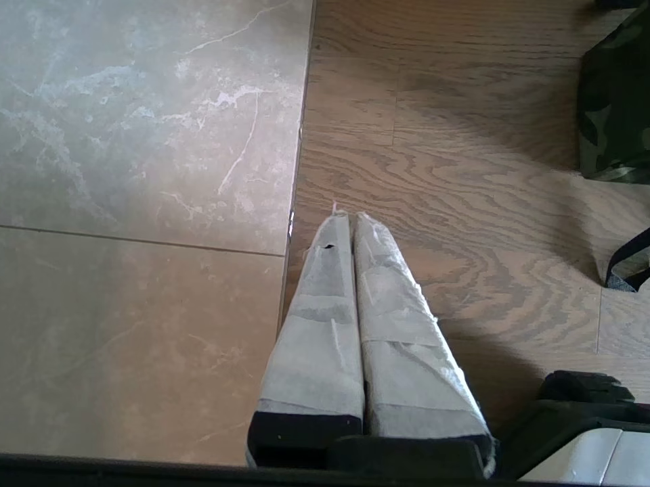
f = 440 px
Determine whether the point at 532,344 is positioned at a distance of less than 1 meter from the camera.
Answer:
yep
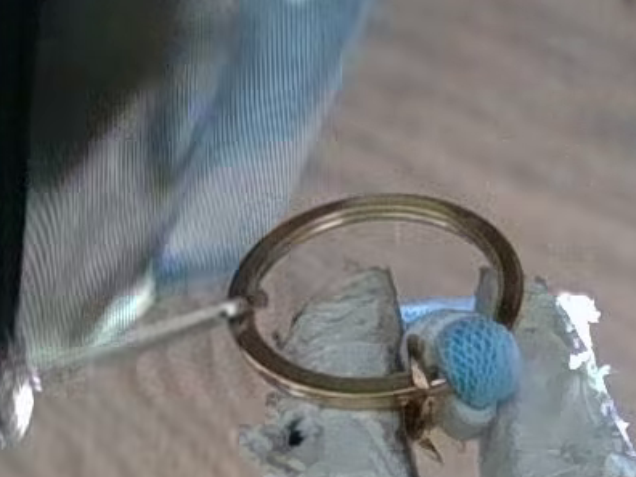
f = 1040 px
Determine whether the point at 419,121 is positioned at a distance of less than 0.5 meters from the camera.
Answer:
yep
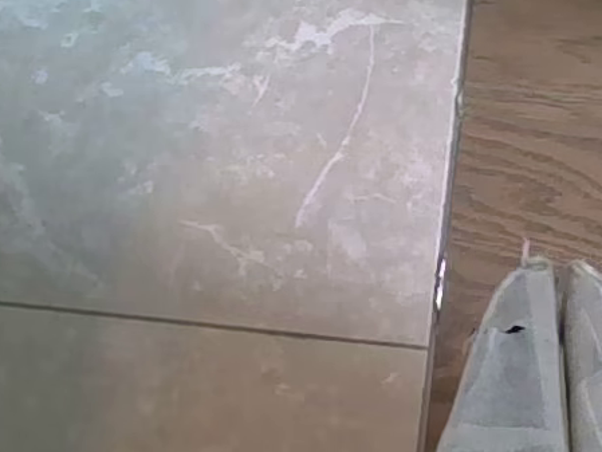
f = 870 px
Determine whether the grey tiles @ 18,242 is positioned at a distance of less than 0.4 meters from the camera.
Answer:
nope
